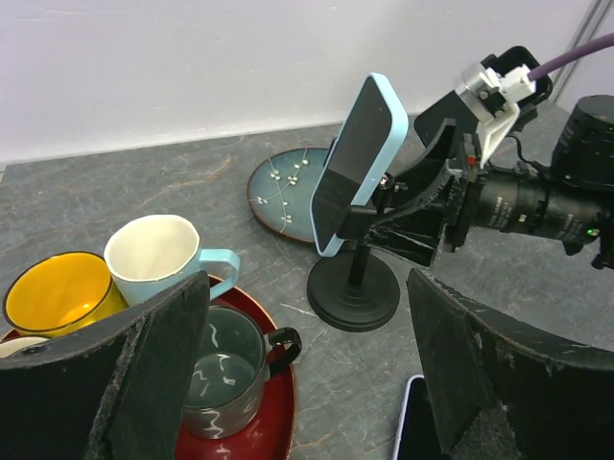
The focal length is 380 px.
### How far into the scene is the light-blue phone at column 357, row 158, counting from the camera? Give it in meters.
Looks like 0.295 m.

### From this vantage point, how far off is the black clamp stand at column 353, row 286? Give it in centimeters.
Roughly 44.2 cm.

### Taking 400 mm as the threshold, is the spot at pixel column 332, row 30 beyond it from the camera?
yes

